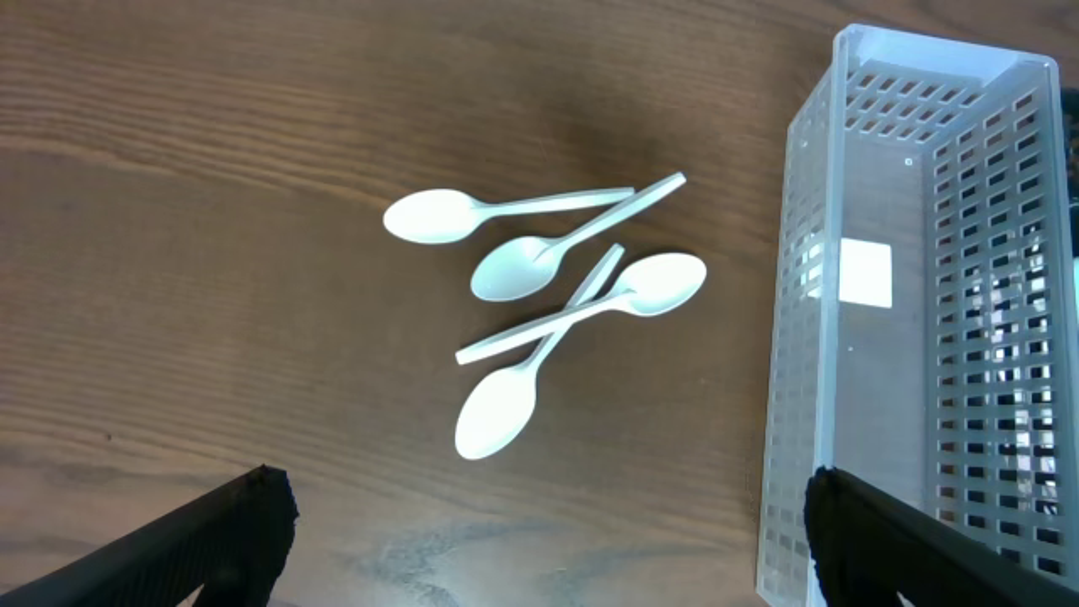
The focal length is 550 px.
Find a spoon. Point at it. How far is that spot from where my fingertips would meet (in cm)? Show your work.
Where the fingertips would meet: at (536, 497), depth ≈ 9.5 cm
Spoon: at (518, 267), depth ≈ 35.3 cm
Ahead = object depth − fingertip depth = 35.3 − 9.5 = 25.8 cm
Right of the fingertips ≈ -1.4 cm
Down from the fingertips ≈ -5.7 cm
Straight-line distance = √(ahead² + right² + down²) = √(25.8² + (-1.4)² + (-5.7)²) = 26.5 cm
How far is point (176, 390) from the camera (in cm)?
33.8
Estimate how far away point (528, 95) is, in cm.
39.3
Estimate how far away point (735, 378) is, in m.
0.353
